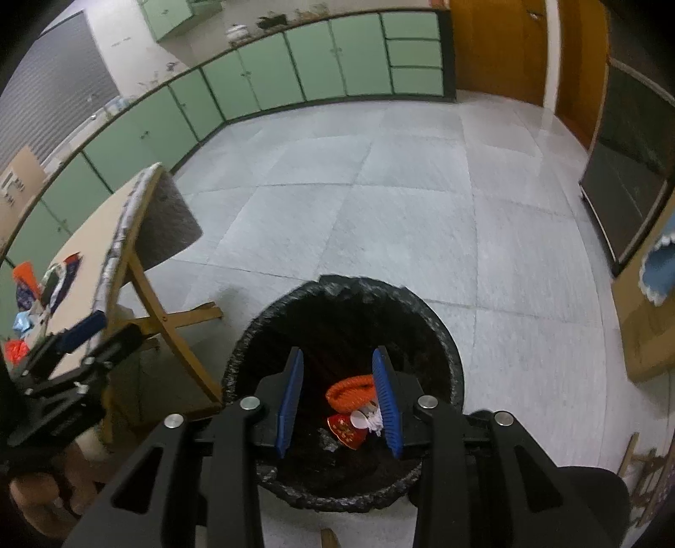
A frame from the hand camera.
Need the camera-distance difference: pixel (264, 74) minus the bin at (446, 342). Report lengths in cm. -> 124.1
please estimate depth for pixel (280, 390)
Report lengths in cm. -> 9.4
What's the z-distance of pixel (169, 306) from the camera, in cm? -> 88.9
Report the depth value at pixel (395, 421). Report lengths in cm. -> 7.7
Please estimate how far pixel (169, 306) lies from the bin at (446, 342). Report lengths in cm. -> 100.1
